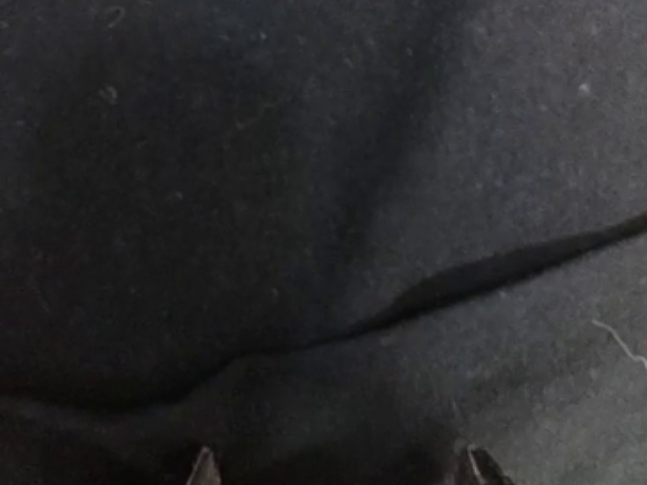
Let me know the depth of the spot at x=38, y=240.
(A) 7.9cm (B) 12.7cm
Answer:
(A)
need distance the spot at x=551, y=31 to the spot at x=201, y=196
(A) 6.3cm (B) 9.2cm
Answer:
(A)
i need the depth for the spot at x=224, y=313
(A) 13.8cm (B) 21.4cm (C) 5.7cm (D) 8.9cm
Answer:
(D)
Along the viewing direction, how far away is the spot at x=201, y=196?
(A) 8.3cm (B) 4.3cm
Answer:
(A)
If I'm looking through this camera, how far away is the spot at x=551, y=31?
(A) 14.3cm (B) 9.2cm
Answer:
(B)
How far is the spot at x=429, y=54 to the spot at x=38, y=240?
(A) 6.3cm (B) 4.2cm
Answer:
(A)
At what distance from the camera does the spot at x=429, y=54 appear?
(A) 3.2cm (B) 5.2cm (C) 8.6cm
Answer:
(C)
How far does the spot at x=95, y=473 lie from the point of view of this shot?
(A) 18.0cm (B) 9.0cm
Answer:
(B)
